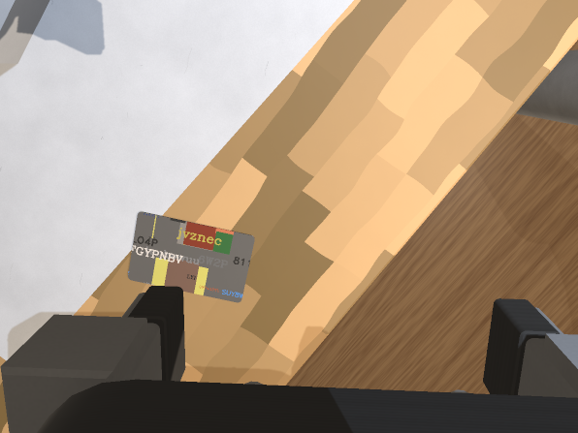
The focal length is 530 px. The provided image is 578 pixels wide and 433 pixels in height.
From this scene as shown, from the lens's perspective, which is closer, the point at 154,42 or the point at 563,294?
the point at 154,42

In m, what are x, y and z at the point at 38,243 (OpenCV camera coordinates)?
(-0.184, 0.020, 0.389)

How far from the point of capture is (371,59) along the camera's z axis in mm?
352

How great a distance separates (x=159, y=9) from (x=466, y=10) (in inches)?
7.85

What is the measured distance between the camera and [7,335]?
409 millimetres

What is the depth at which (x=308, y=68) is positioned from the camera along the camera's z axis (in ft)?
1.161

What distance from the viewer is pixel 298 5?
34.3cm

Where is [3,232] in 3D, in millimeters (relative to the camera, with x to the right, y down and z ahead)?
(-208, 12, 387)

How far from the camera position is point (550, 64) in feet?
1.151

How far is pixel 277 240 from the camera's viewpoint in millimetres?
386

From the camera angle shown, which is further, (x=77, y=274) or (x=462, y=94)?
(x=77, y=274)

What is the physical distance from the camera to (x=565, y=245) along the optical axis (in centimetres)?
133.3

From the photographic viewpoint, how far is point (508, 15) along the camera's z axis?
34.3cm

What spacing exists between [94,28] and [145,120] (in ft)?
0.220

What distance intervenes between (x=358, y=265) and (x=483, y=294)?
3.581ft

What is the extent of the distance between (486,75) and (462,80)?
0.053ft

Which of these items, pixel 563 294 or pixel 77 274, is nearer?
pixel 77 274
